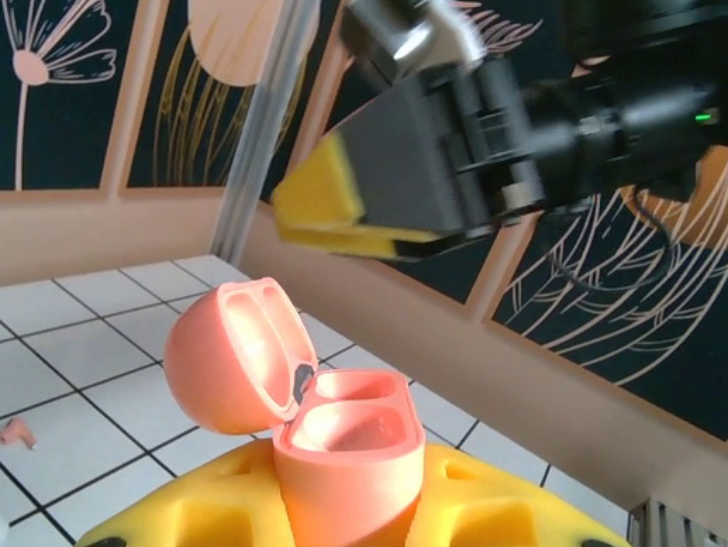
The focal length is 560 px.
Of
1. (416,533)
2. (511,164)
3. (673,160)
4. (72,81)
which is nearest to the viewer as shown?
(416,533)

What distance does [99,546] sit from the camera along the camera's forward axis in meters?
0.060

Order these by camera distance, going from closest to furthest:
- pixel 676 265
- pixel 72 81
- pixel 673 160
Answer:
pixel 673 160 < pixel 72 81 < pixel 676 265

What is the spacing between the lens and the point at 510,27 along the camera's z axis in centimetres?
72.8

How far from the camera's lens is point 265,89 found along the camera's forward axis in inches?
34.34

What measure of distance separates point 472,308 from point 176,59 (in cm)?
52.1

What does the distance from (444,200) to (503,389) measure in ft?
2.120

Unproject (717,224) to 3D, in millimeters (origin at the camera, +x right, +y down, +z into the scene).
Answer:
(406, -56, 665)

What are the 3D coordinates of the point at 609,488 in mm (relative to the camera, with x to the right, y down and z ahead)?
(323, 284, 752)

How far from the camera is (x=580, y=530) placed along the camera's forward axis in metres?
0.067

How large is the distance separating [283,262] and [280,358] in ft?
2.769

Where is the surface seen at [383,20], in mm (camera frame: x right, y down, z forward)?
(9, -114, 251)

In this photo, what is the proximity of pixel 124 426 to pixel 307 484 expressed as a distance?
1.584 ft

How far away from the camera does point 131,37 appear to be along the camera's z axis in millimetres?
631

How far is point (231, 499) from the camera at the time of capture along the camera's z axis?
0.230ft

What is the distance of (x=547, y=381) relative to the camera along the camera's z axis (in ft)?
2.530

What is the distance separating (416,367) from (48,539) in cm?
56.7

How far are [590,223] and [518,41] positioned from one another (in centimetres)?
25.0

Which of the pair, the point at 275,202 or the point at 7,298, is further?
the point at 7,298

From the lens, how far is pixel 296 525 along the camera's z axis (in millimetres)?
71

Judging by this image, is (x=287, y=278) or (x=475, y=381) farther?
(x=287, y=278)

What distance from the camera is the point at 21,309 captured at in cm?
58.4

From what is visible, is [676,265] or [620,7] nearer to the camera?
[620,7]
